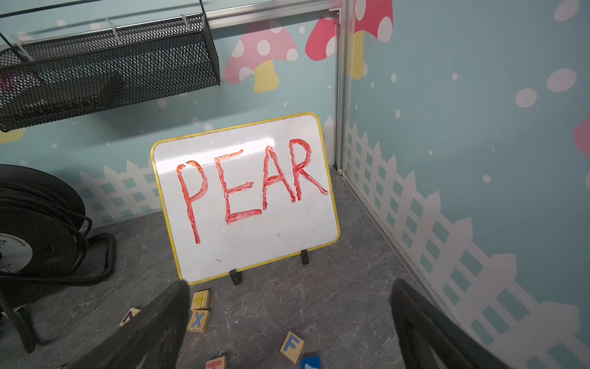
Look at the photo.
Q1. Can the hand, opened 0.14 m, get around the whiteboard seen at x=240, y=235?
a: Yes
b: No
A1. b: No

Q2. Please tell me the depth of the block seen at x=197, y=324 as seen from the camera.
a: 0.785 m
b: 1.612 m
c: 0.382 m
A2. c: 0.382 m

Q3. Camera distance of the whiteboard seen at x=240, y=235?
a: 0.900 m
b: 0.440 m
A3. b: 0.440 m

